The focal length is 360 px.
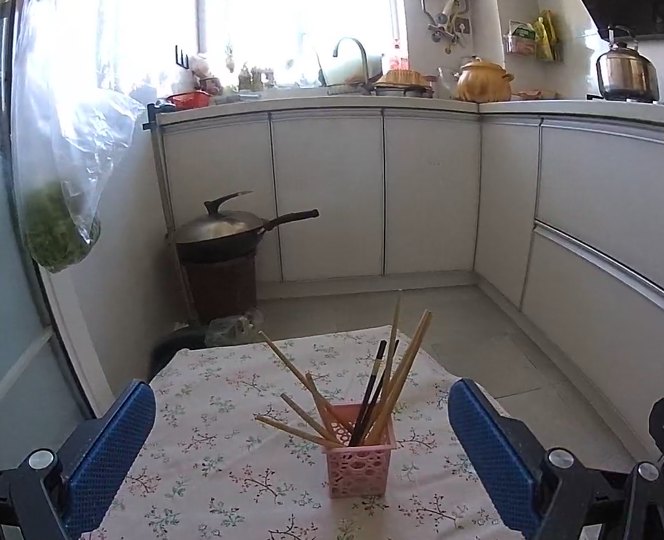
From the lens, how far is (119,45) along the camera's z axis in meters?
0.72

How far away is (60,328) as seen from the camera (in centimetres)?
40.9

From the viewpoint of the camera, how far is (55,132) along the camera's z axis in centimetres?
28.3

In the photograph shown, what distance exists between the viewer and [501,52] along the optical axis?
137.1 cm

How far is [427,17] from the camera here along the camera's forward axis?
152.1 centimetres

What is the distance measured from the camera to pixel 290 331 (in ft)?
4.08

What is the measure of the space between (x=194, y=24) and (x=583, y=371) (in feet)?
7.21

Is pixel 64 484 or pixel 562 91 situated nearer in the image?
pixel 64 484

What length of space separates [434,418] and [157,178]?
1.12 m

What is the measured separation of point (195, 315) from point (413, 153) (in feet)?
3.23

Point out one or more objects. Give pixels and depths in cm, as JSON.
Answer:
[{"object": "pink basket", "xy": [360, 465], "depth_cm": 35.0}]

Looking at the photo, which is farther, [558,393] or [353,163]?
[353,163]

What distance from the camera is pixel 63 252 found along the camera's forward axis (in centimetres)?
30.4

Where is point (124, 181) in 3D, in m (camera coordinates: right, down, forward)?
(-0.568, -0.252, 0.861)

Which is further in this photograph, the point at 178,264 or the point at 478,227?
the point at 478,227

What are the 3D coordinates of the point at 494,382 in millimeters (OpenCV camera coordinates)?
(474, 317, 938)

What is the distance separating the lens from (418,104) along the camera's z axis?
120.4cm

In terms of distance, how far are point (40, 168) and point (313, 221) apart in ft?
3.56
